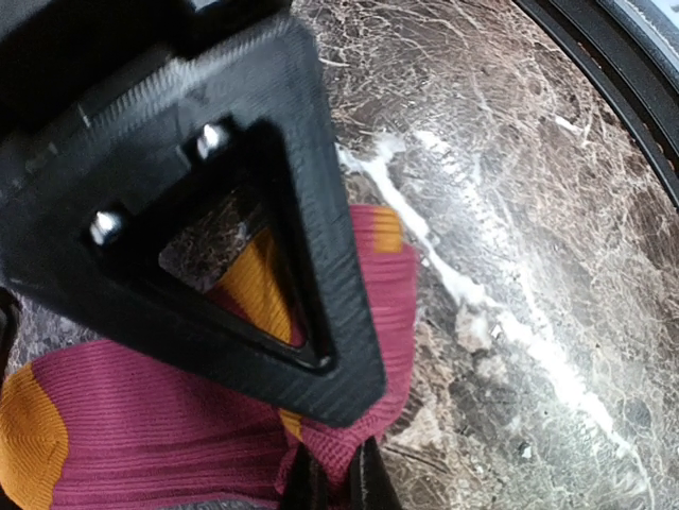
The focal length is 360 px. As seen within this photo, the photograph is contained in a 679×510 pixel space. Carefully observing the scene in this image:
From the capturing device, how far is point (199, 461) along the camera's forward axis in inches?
4.24

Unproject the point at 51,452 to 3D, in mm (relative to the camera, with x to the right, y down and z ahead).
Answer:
(-125, 87, 113)

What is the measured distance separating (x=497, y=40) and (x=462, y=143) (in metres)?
0.06

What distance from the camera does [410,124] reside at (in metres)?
0.12

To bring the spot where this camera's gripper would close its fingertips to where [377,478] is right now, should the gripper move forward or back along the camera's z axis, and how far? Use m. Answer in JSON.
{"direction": "back", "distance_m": 0.025}

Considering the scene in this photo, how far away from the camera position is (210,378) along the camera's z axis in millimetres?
62

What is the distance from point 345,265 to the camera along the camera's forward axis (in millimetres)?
69

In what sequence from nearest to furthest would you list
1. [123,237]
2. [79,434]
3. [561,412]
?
1. [123,237]
2. [561,412]
3. [79,434]

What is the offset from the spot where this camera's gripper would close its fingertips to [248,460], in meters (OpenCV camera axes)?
(-0.029, 0.012, 0.012)

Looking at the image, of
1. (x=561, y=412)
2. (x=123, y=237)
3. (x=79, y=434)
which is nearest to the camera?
(x=123, y=237)

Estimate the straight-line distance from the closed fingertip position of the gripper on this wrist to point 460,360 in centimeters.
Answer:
4.4

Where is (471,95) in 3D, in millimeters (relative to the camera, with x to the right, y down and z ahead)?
(51, -59, 117)

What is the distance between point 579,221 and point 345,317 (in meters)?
0.09

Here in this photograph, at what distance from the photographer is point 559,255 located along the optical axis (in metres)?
0.10

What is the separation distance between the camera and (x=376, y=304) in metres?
0.09

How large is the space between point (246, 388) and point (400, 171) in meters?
0.08

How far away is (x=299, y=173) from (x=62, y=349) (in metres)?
0.14

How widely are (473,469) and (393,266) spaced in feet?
0.23

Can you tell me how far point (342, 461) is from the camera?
0.07 m

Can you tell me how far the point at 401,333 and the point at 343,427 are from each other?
27mm

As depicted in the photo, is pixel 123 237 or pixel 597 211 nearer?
pixel 123 237

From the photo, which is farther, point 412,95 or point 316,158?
point 412,95

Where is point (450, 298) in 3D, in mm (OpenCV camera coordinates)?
(36, 13, 107)

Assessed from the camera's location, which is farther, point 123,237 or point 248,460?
point 248,460

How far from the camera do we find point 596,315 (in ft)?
0.31

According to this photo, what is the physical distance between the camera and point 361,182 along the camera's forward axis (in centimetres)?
11.9

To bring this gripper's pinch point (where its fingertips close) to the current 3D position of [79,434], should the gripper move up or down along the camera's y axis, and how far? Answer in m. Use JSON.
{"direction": "down", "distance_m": 0.020}
